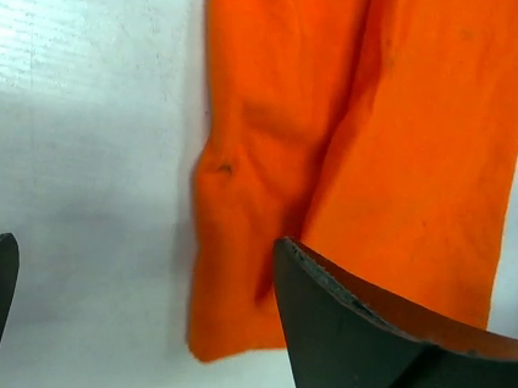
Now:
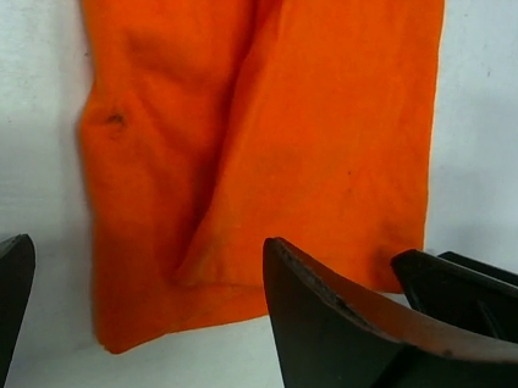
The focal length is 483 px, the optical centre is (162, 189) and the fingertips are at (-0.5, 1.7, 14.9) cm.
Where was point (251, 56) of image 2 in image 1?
[345, 120]
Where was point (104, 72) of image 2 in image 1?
[219, 130]
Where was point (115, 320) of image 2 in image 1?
[207, 333]
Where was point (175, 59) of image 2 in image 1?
[280, 121]
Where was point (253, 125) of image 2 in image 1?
[341, 179]
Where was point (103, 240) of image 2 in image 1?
[203, 268]
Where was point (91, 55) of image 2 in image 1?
[210, 114]
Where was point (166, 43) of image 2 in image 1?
[274, 108]
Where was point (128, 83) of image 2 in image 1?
[238, 140]
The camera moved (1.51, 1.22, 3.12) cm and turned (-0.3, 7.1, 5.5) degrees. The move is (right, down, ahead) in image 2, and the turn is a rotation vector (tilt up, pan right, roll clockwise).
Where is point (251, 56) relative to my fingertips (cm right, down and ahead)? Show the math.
Same point in image 1: (345, 120)
Lens distortion: small
Corrected for the turn = (345, 120) rotated by (0.3, -7.1, -5.5) degrees = (272, 106)
Shift in y = 106 - 56 = 50 px
Pixels from centre = 106 - 189 = -83 px
Depth = (focal length * move down - pixels from centre * move ahead) / shift = (483 * 1.22 - (-83) * 3.12) / 50 = (589.26 - (-258.96)) / 50 = 848.22 / 50 = 17.0 cm
Right of the camera = (x - centre x) * depth / focal length = (251 - 162) * 17.0 / 483 = 3.1 cm
Down from the camera = (y - centre y) * depth / focal length = (56 - 189) * 17.0 / 483 = -4.7 cm
From the fingertips = (right, down, depth) - fingertips = (3.1, -4.7, 17.0) - (-0.5, 1.7, 14.9) = (3.6, -6.4, 2.1) cm
Is that point where the fingertips would close? no
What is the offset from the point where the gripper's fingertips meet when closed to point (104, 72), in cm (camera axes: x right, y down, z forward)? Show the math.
Same point in image 1: (219, 130)
Lens distortion: small
Corrected for the turn = (219, 130) rotated by (0.3, -7.1, -5.5) degrees = (153, 126)
Shift in y = 126 - 72 = 54 px
Pixels from centre = 126 - 189 = -63 px
Depth = (focal length * move down - pixels from centre * move ahead) / shift = (483 * 1.22 - (-63) * 3.12) / 54 = (589.26 - (-196.56)) / 54 = 785.82 / 54 = 14.6 cm
Right of the camera = (x - centre x) * depth / focal length = (104 - 162) * 14.6 / 483 = -1.8 cm
Down from the camera = (y - centre y) * depth / focal length = (72 - 189) * 14.6 / 483 = -3.5 cm
From the fingertips = (right, down, depth) - fingertips = (-1.8, -3.5, 14.6) - (-0.5, 1.7, 14.9) = (-1.3, -5.2, -0.3) cm
Is that point where the fingertips would close? no
